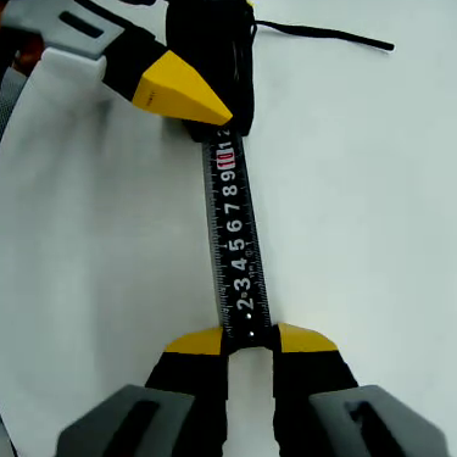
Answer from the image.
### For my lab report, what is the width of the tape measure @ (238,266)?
Roughly 23 mm.

